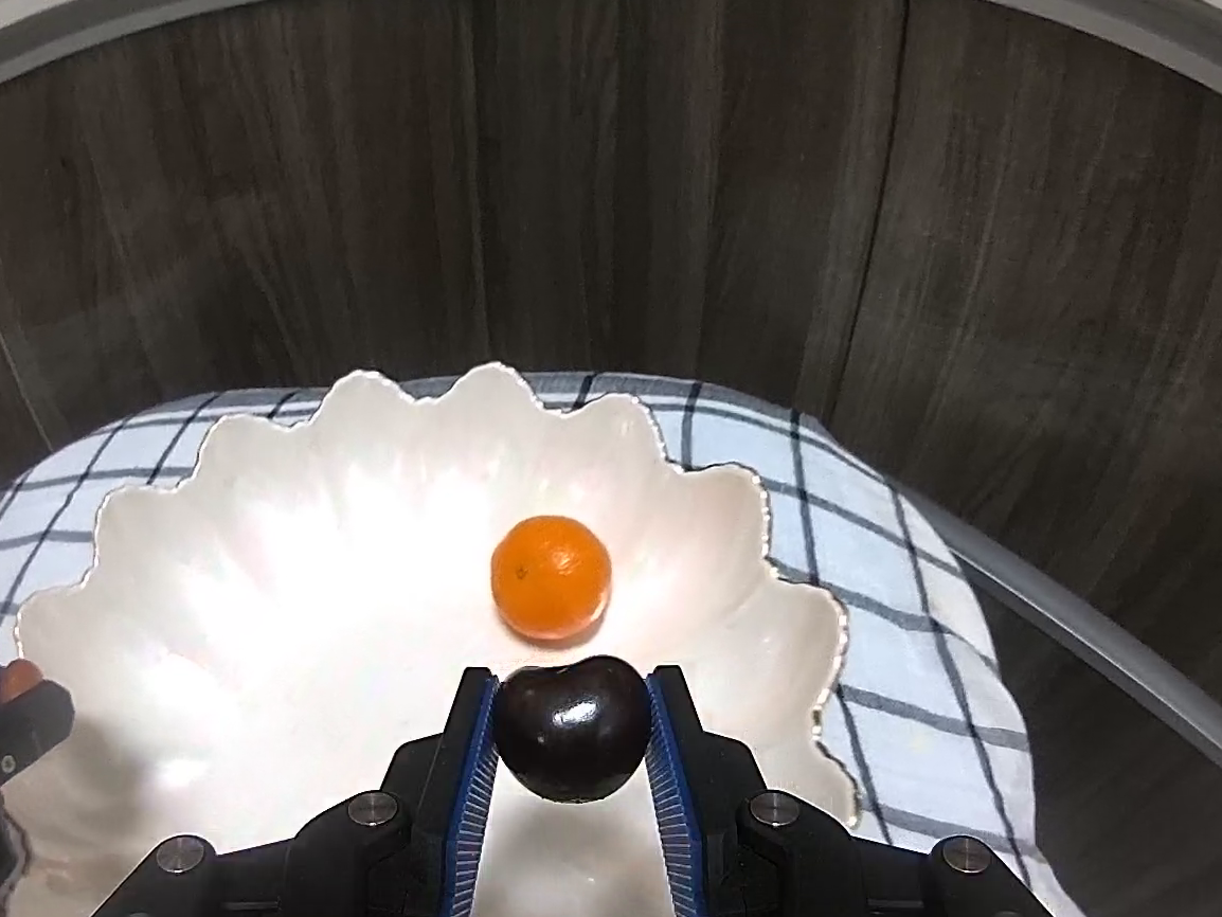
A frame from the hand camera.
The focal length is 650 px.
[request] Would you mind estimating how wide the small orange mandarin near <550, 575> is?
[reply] 1.7 inches or so.
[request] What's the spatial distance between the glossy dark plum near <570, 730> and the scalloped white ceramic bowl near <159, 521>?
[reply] I get 8.6 inches.
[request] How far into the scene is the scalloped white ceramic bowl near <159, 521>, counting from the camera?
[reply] It's about 9.3 inches away.
